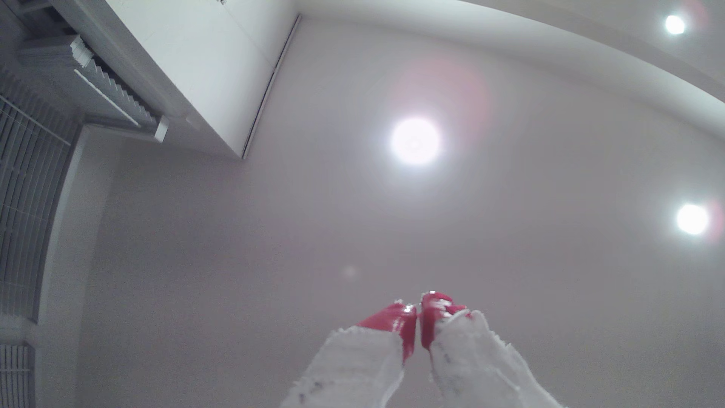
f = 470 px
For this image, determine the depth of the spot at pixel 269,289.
1085 millimeters.
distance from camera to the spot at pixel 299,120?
1174 millimeters.
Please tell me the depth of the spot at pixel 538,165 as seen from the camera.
1108 millimeters.
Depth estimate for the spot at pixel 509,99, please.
1150 millimeters.
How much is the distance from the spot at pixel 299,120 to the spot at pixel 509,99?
548 millimeters.
